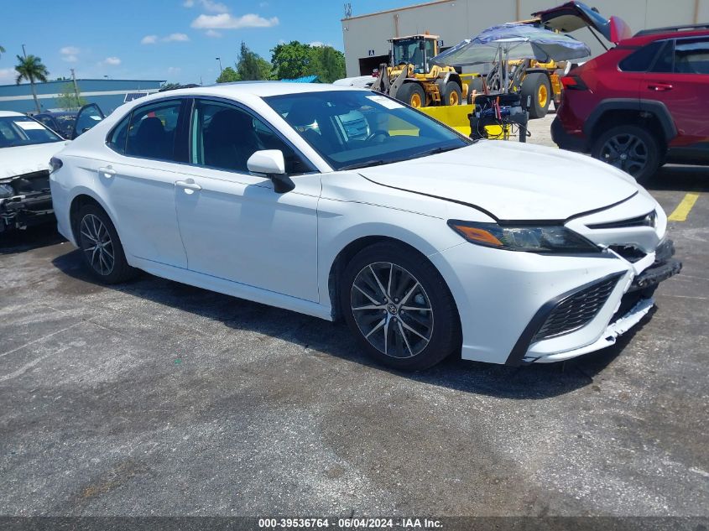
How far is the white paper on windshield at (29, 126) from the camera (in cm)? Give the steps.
Edges: (17, 125), (43, 126)
Real span ≈ 33.9 cm
Apparent span = √((43 - 17)² + (126 - 125)²) = 26 px
Focal length ≈ 620 px
Depth = focal length × real span / apparent span = 620 × 33.9 / 26 = 808.4 cm
